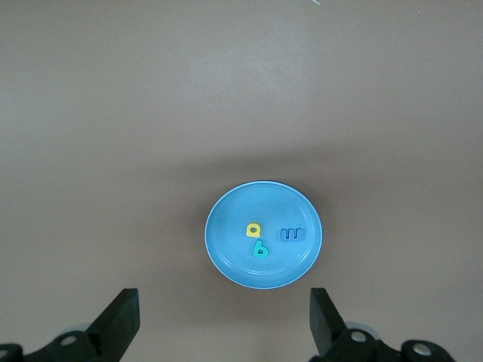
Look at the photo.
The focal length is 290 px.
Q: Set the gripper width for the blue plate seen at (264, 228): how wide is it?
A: 19.5 cm
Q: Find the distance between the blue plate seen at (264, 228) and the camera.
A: 50.8 cm
